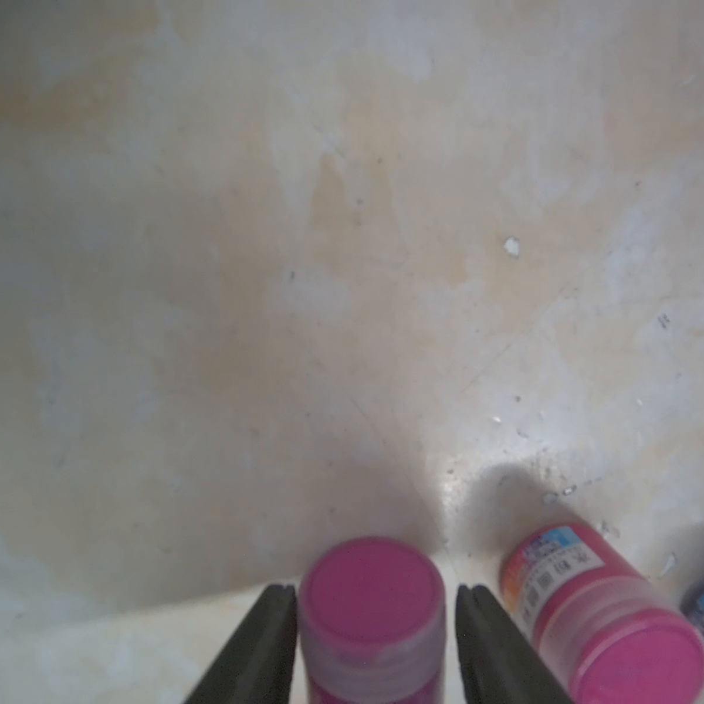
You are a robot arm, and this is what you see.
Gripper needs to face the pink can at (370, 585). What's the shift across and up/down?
right 0.1 inches; up 0.2 inches
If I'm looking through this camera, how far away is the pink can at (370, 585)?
around 3.6 inches
